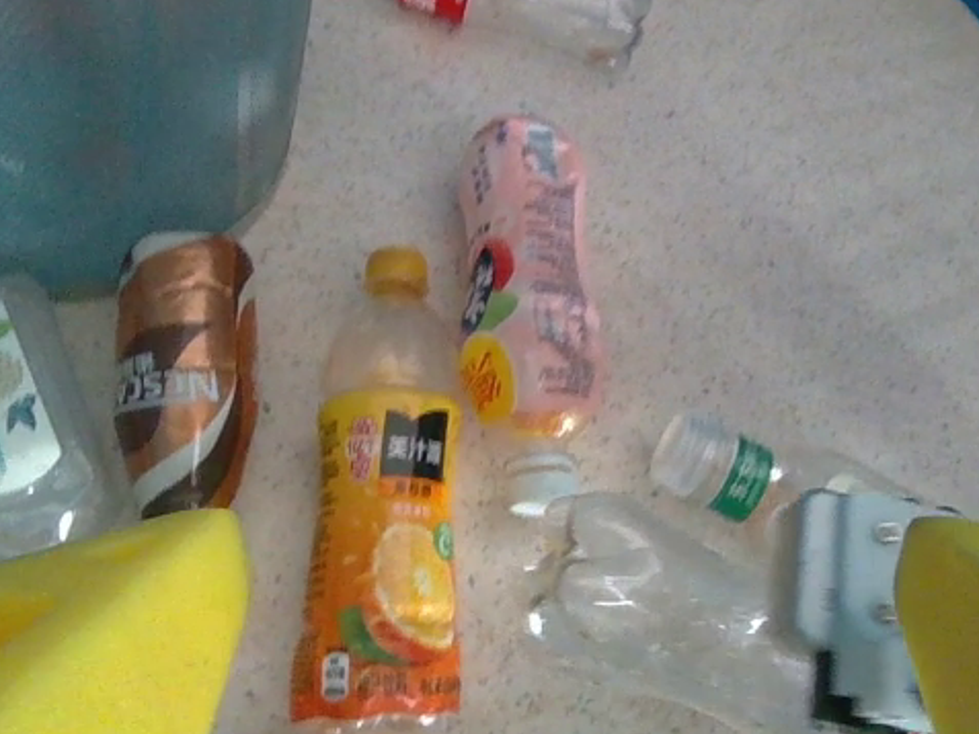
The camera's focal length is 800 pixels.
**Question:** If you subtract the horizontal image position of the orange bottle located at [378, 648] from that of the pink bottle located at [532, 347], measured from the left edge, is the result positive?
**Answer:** Yes.

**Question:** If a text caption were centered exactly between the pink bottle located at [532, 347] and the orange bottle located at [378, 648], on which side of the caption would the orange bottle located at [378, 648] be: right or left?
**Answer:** Left.

